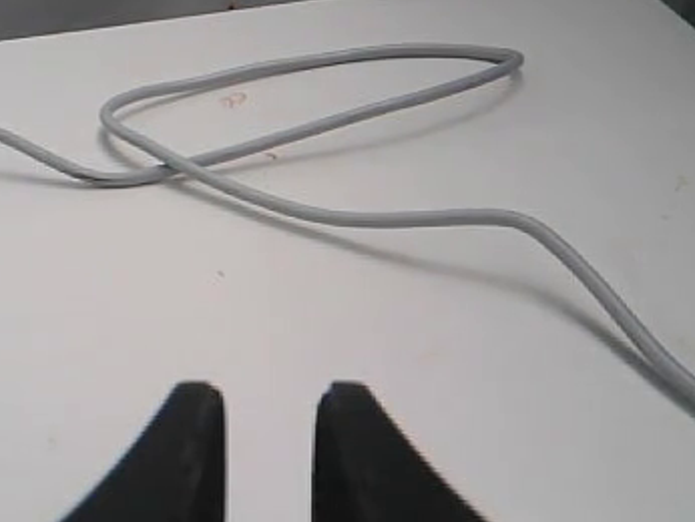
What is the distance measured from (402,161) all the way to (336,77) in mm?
102

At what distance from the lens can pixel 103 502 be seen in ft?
0.281

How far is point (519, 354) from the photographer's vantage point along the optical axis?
391 millimetres

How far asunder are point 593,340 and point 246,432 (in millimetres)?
140

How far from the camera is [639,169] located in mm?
493

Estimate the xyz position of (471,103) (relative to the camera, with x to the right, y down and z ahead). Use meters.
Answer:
(0.068, -0.087, 0.552)

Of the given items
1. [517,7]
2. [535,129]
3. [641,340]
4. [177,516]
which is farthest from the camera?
[517,7]

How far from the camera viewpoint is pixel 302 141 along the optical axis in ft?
1.727

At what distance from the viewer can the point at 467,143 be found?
1.699 feet

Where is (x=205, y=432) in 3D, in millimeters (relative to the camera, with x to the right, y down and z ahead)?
(-14, 18, 101)

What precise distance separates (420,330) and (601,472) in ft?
0.298

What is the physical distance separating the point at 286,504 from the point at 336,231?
158 millimetres

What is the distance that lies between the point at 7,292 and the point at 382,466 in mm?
369

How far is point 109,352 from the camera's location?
39.7cm

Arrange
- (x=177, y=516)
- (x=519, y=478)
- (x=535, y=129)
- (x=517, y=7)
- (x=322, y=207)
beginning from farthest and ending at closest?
(x=517, y=7) > (x=535, y=129) > (x=322, y=207) > (x=519, y=478) > (x=177, y=516)

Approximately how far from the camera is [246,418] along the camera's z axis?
0.365 m

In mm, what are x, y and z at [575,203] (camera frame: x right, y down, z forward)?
(105, -27, 472)

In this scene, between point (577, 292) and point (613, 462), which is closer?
point (613, 462)

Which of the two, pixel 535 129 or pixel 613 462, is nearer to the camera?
pixel 613 462

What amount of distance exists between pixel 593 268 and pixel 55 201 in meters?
0.259

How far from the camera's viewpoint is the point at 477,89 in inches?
22.24

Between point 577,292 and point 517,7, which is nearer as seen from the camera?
point 577,292

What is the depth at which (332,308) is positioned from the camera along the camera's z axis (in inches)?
16.34
